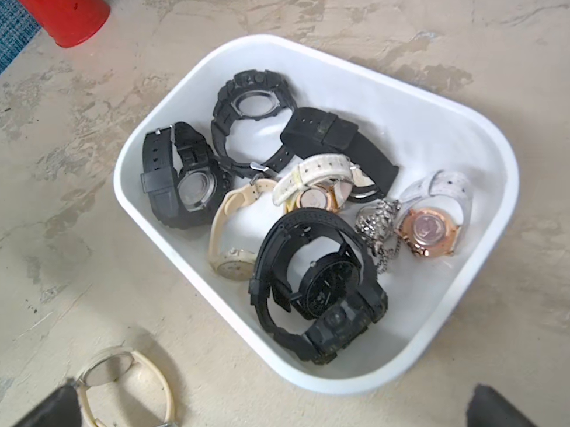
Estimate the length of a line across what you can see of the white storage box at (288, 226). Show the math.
Real span: about 16.7 cm
Edges: (224, 318), (393, 79)
Span in the image = sqrt((393 - 224)^2 + (318 - 79)^2) = 293 px
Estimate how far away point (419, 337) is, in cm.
16.9
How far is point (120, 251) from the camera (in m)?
0.343
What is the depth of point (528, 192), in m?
0.252
